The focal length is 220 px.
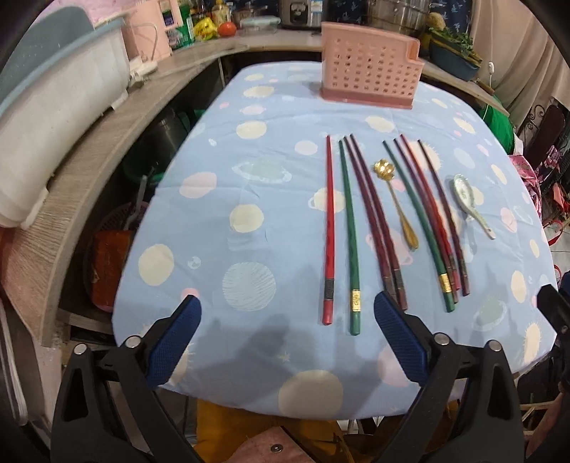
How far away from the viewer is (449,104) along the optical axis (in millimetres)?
373

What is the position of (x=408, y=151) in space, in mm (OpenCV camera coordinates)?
(178, -115, 266)

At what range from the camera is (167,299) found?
7.10 inches

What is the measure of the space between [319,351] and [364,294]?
0.064 metres

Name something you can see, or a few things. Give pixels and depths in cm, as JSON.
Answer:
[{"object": "pink holder", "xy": [371, 75], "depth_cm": 28.2}, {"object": "ceramic spoon", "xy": [470, 203], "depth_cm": 21.5}, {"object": "gold spoon", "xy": [395, 203], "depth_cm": 22.5}, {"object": "bench", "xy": [271, 199], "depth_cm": 23.1}, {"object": "red chopstick", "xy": [330, 228], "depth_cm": 21.0}, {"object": "green chopstick", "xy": [351, 235], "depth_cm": 20.5}]

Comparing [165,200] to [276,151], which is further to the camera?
[276,151]

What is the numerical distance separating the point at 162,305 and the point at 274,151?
222 millimetres

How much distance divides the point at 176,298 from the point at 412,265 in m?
0.230

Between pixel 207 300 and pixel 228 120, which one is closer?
pixel 207 300

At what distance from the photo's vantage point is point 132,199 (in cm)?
46.7

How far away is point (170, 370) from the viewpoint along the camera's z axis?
6.8 centimetres

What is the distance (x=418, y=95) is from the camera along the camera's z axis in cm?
37.3

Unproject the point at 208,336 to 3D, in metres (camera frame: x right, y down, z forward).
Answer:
(-0.066, 0.091, 0.165)

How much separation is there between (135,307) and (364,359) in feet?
0.728

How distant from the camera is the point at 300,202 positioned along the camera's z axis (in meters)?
0.228

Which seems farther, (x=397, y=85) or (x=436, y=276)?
(x=397, y=85)

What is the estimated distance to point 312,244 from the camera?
0.672 ft

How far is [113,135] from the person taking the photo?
22.1cm
